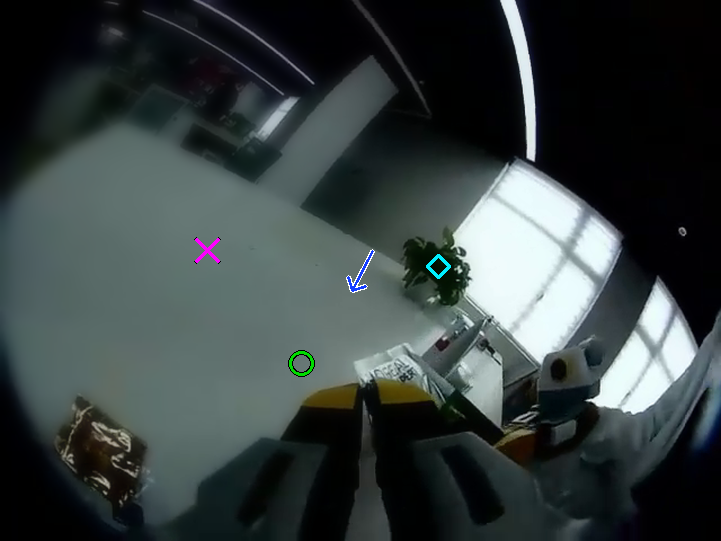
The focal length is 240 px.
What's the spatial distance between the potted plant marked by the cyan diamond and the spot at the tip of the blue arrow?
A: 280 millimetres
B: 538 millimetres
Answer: B: 538 millimetres
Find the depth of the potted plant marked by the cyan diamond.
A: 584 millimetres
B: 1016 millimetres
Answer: B: 1016 millimetres
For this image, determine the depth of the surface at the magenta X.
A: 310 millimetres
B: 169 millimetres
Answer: A: 310 millimetres
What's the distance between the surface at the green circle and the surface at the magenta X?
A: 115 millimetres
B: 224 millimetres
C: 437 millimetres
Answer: B: 224 millimetres
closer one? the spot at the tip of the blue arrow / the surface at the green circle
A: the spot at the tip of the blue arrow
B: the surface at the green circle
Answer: B: the surface at the green circle
